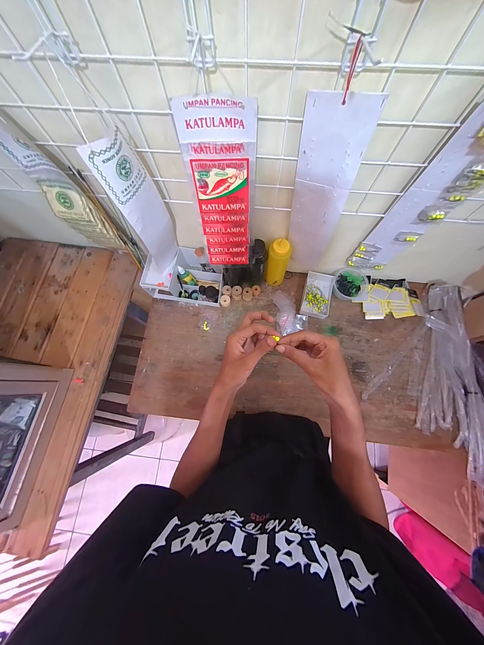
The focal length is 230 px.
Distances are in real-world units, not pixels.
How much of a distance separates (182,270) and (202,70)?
18.18 inches

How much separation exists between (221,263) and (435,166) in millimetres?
440

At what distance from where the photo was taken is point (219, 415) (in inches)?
15.62

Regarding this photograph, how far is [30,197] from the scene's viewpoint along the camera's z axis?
0.609m

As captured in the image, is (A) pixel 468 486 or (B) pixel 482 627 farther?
(A) pixel 468 486

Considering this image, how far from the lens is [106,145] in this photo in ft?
1.095

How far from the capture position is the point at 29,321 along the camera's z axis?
0.661 m

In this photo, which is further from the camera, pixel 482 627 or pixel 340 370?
pixel 482 627

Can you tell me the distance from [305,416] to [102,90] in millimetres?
783

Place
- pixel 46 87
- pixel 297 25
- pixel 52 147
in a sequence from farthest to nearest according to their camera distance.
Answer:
pixel 52 147
pixel 46 87
pixel 297 25

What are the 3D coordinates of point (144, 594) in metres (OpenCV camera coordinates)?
(-0.093, 0.259, 0.218)

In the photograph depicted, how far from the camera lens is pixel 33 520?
53.6cm

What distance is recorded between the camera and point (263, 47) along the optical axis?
27.3cm

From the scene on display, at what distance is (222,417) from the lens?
40.3 centimetres

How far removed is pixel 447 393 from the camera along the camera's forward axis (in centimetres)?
62.9

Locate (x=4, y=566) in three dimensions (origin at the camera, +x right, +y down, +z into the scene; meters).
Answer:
(-1.098, 1.128, 1.060)

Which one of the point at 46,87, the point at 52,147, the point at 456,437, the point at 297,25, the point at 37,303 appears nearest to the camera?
the point at 297,25

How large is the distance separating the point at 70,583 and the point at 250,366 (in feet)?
0.975

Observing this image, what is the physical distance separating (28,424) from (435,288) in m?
1.146

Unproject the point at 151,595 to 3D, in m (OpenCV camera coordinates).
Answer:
(-0.085, 0.258, 0.217)

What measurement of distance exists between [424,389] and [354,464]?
463 millimetres

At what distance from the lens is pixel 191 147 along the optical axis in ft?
1.198
